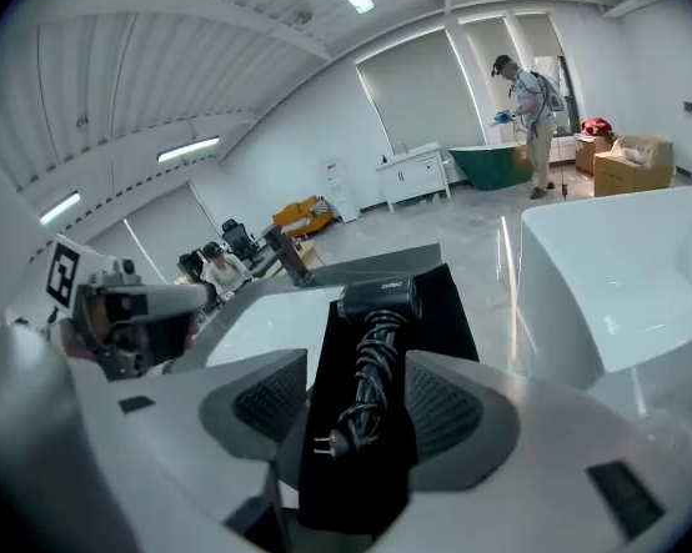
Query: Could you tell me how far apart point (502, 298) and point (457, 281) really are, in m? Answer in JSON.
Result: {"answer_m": 0.4}
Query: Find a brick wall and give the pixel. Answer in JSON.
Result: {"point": null}
